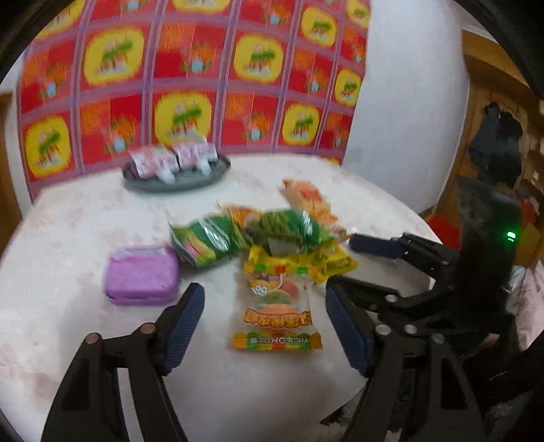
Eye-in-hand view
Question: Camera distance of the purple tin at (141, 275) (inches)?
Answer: 4.7

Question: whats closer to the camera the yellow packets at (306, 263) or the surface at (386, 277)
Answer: yellow packets at (306, 263)

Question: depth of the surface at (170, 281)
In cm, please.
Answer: 12.2

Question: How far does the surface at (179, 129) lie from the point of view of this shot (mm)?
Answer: 346

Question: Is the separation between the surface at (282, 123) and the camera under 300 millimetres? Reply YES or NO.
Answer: NO

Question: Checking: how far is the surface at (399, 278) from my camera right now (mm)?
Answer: 176

